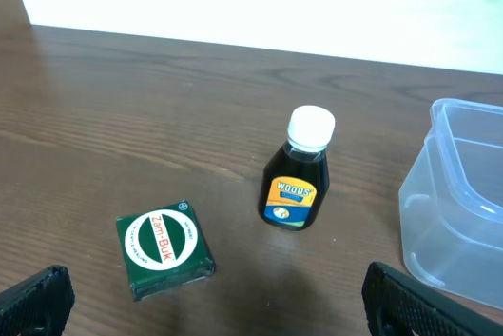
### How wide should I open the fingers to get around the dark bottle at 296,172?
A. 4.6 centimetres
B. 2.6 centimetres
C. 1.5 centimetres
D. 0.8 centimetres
A

